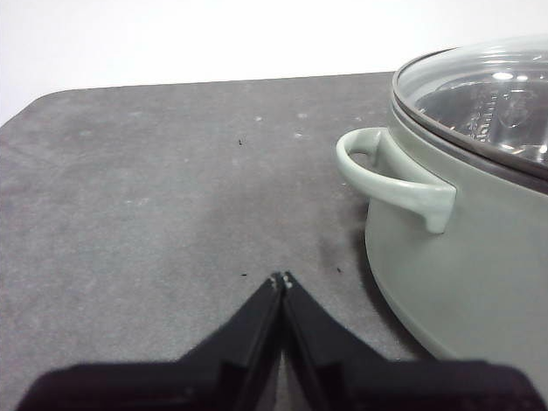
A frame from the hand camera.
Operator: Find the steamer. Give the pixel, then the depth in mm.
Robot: (467, 258), 184 millimetres
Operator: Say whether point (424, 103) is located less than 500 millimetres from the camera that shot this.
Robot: yes
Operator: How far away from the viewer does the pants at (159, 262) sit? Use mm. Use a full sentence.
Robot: I can't see the pants here.
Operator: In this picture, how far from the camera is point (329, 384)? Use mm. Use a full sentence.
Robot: The camera's distance to point (329, 384) comes out to 62 millimetres.
